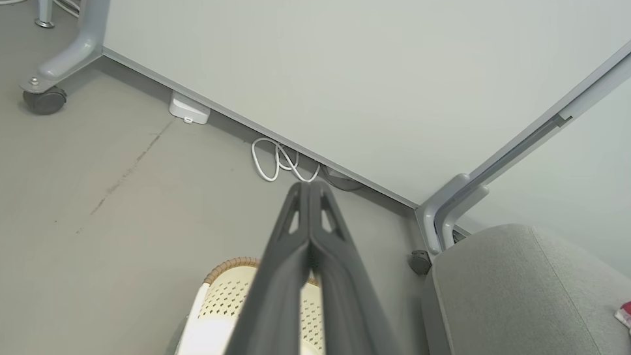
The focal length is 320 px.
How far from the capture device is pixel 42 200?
499 millimetres

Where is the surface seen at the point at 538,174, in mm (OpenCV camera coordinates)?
(608, -8, 850)

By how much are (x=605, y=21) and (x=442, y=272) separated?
1.968 ft

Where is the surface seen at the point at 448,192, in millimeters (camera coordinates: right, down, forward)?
(380, 41, 904)

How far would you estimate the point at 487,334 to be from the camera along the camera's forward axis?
533 mm

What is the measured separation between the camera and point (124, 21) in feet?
2.121

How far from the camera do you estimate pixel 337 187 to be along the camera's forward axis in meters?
0.934

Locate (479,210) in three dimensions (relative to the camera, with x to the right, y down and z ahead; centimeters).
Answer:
(49.9, 9.9, 96.1)

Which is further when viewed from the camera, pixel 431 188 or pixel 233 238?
pixel 431 188

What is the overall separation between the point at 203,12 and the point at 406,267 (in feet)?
2.568

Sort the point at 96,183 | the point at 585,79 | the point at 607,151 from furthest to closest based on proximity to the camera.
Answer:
the point at 607,151, the point at 585,79, the point at 96,183

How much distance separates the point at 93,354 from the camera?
41.6cm

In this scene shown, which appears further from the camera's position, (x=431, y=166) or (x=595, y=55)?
(x=431, y=166)

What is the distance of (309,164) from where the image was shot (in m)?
0.927

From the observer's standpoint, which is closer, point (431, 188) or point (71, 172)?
point (71, 172)

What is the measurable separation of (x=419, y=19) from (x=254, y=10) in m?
0.327

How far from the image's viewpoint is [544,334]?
464mm

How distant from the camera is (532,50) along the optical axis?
25.07 inches

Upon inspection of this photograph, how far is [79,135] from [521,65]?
0.913 meters

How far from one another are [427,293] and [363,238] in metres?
0.210

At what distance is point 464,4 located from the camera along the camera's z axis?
58.9cm

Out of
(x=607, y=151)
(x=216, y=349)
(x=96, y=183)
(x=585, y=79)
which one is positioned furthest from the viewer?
(x=607, y=151)

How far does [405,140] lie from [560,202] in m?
0.526
